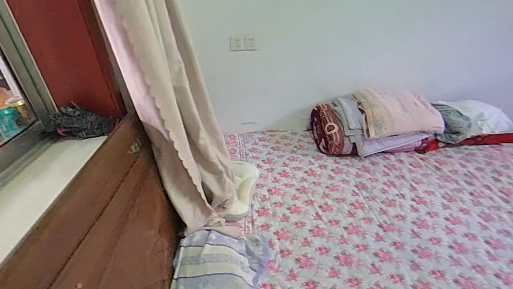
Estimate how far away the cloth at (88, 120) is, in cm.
95.2
